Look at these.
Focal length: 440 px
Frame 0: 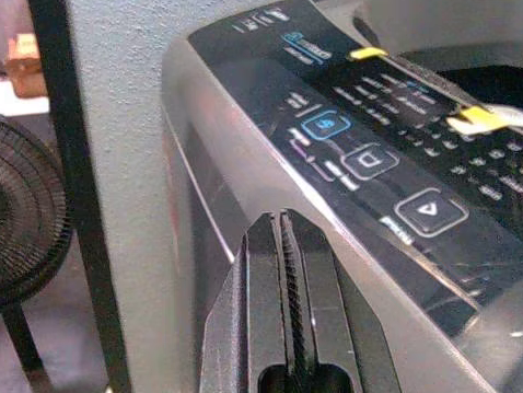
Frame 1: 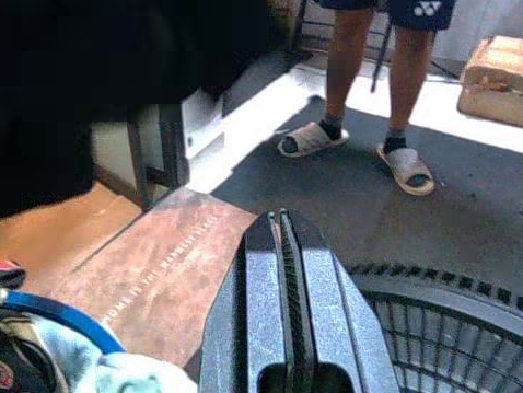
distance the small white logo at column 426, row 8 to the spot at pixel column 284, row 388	1.154 meters
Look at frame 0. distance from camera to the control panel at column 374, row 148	0.167 meters
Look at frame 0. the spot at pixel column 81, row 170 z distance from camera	0.458 meters
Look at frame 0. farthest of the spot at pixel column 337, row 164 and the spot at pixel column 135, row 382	the spot at pixel column 135, row 382
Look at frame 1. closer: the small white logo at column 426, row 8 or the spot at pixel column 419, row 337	the spot at pixel column 419, row 337
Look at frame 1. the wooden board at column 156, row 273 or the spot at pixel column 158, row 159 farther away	the spot at pixel column 158, row 159
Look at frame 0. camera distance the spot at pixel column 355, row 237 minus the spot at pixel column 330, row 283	0.049 meters
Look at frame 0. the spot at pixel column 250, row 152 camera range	0.178 meters
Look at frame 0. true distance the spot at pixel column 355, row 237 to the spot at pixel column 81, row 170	0.396 meters
